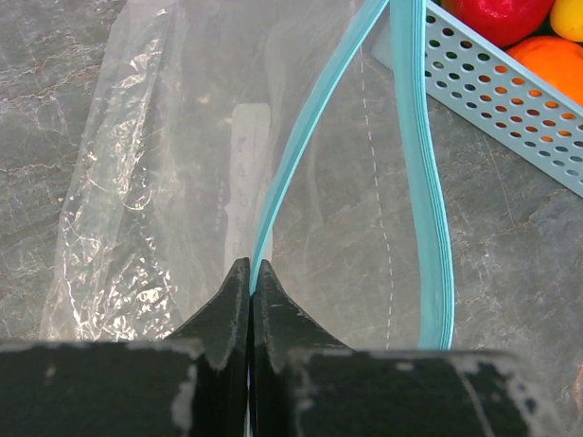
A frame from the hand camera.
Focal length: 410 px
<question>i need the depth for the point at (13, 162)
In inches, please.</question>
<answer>10.3 inches.</answer>
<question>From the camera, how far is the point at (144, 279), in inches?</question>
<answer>10.9 inches.</answer>
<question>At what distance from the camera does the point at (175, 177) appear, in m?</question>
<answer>0.290 metres.</answer>
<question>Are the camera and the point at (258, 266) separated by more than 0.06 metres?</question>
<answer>Yes.</answer>
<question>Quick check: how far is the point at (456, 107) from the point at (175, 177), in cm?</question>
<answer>23.4 centimetres.</answer>
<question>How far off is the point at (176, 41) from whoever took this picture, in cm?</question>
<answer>30.2 centimetres.</answer>
